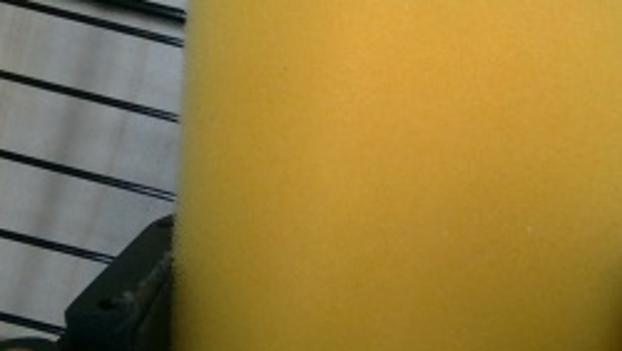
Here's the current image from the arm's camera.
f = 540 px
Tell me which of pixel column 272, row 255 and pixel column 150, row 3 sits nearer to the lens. Pixel column 272, row 255
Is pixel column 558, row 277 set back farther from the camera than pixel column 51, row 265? No
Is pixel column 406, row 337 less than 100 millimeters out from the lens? Yes
